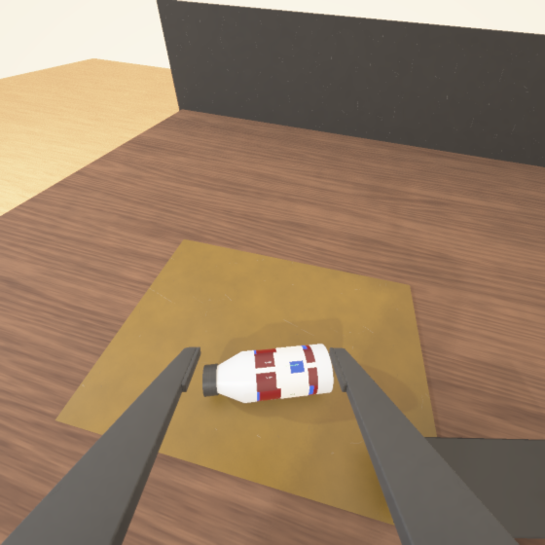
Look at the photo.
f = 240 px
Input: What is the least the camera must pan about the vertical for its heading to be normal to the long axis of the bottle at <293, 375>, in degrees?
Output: 7
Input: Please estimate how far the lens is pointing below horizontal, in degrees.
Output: 50
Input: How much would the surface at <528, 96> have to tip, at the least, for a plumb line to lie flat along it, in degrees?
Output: 0
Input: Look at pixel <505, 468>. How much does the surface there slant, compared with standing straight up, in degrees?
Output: 90
